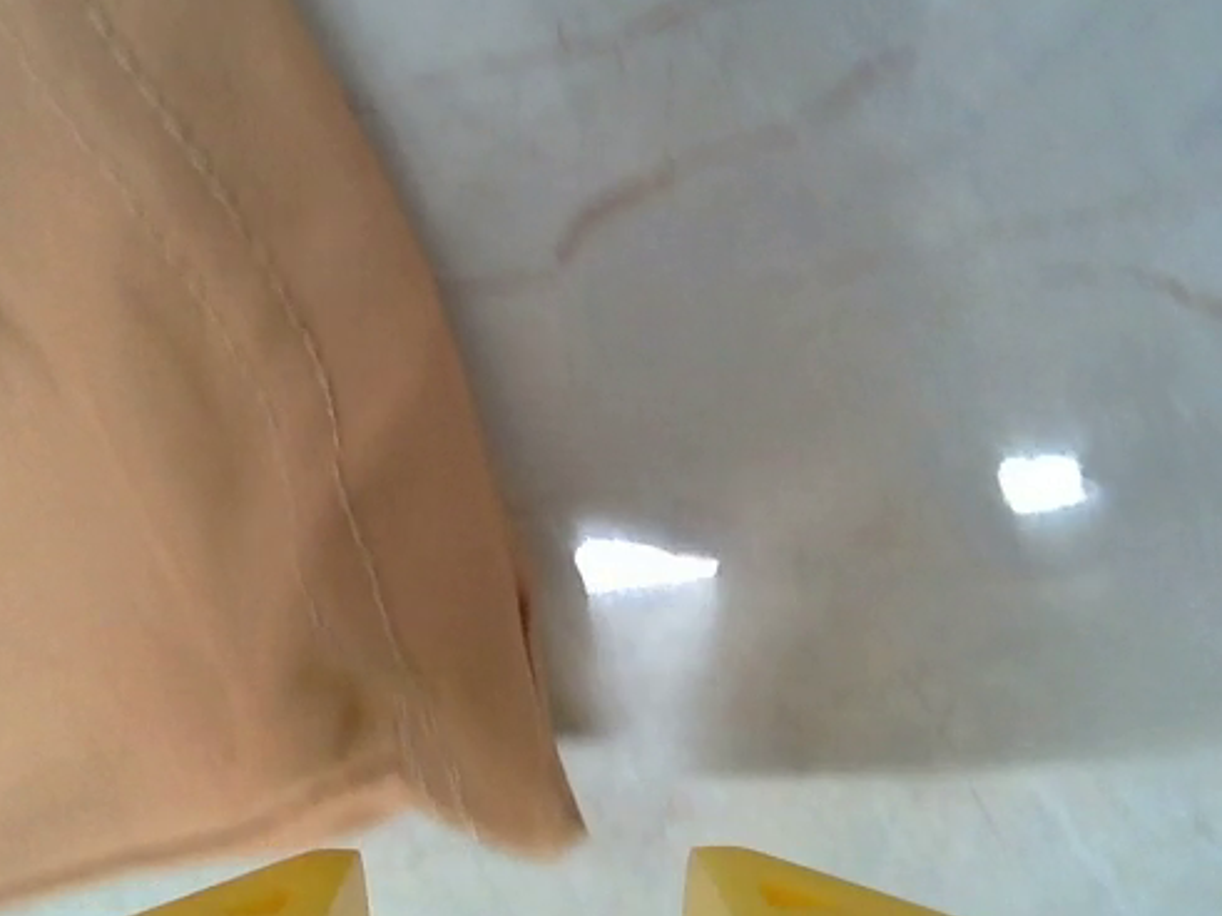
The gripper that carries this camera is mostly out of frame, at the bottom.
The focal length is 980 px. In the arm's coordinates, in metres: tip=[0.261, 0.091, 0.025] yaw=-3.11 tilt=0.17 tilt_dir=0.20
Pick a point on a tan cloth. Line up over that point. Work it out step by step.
Tan cloth: pixel (115, 553)
Spot straight below the gripper: (542, 796)
Gap right in the picture ≈ -0.044 m
Gap up in the picture ≈ 0.025 m
Picture right, in the arm's axes = (cos(yaw), sin(yaw)) = (cos(-3.11), sin(-3.11)) = (-1.000, -0.032)
Picture up, in the arm's axes = (-sin(yaw), cos(yaw)) = (0.032, -1.000)
Move = gap right * picture right + gap up * picture up = -0.044 * (-1.000, -0.032) + 0.025 * (0.032, -1.000) = (0.045, -0.024) m
New position = tip + move = (0.261, 0.091) + (0.045, -0.024) = (0.306, 0.067) m
Length of the move = sqrt(0.045^2 + (-0.024)^2) = 0.051 m
Lined up to begin with (within 0.02 m)? 0.051 >= 0.02, so no
